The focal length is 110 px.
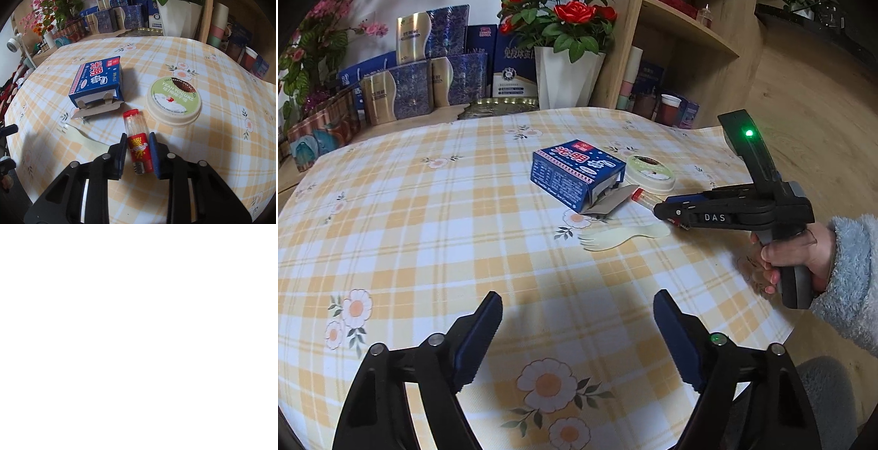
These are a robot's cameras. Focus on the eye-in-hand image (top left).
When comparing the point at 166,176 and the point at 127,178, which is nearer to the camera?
the point at 166,176

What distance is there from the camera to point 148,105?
5.83 inches

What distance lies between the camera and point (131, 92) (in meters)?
0.17

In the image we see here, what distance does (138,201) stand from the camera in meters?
0.09

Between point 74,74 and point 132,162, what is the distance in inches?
9.65

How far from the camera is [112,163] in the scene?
7.5 cm

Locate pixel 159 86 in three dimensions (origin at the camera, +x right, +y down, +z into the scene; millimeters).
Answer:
(31, -36, 153)

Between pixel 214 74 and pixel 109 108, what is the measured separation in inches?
9.46

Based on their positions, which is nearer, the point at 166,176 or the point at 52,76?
the point at 166,176

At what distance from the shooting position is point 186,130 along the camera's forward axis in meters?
0.13

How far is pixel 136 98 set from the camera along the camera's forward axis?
0.17 metres

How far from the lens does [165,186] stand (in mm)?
96

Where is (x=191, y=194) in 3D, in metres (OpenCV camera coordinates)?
(0.062, 0.099, 0.084)

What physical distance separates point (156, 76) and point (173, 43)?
7.52 inches

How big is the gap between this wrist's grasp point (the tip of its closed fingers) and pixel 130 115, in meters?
0.04

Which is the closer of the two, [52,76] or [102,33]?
[52,76]

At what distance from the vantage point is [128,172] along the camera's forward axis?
0.11 m

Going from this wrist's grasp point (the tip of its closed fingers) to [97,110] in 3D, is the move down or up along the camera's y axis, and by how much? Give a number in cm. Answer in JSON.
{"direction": "up", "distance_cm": 3.6}

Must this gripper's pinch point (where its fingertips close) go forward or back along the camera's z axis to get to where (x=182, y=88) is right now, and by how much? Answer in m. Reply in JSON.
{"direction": "forward", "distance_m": 0.021}

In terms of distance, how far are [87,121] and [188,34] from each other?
422 mm

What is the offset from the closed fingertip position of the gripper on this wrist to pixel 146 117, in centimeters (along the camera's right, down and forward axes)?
(1.0, -2.6, 1.8)

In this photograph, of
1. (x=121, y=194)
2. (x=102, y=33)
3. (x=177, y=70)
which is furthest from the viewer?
(x=102, y=33)

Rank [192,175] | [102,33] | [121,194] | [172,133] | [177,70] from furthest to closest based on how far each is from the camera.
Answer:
[102,33], [177,70], [172,133], [121,194], [192,175]

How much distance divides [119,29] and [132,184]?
74.6 centimetres

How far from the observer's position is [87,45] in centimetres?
33.7

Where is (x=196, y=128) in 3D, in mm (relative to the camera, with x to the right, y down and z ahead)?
(82, 25, 132)

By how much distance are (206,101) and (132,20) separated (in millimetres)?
599
